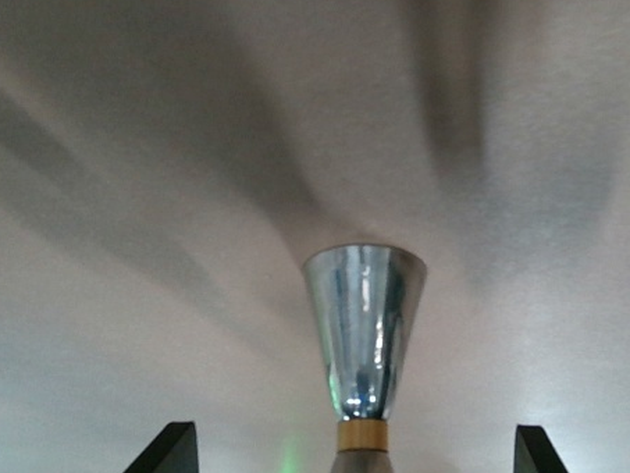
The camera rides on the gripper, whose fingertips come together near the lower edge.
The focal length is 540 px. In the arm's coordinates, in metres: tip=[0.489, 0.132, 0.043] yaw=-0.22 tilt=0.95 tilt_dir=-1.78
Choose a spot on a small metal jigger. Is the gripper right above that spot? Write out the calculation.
Small metal jigger: pixel (365, 287)
Spot straight below the gripper: (356, 301)
Gap right in the image ≈ 0.004 m
Gap up in the image ≈ 0.031 m
Image right, in the arm's axes = (cos(yaw), sin(yaw)) = (cos(-0.22), sin(-0.22)) = (0.976, -0.218)
Image up, in the arm's axes = (-sin(yaw), cos(yaw)) = (0.218, 0.976)
Move = gap right * image right + gap up * image up = 0.004 * (0.976, -0.218) + 0.031 * (0.218, 0.976) = (0.011, 0.029) m
Target = tip + move = (0.489, 0.132) + (0.011, 0.029) = (0.500, 0.161) m
Distance to move = sqrt(0.011^2 + 0.029^2) = 0.031 m
Lined up (within 0.02 m)? 0.031 >= 0.02, so no
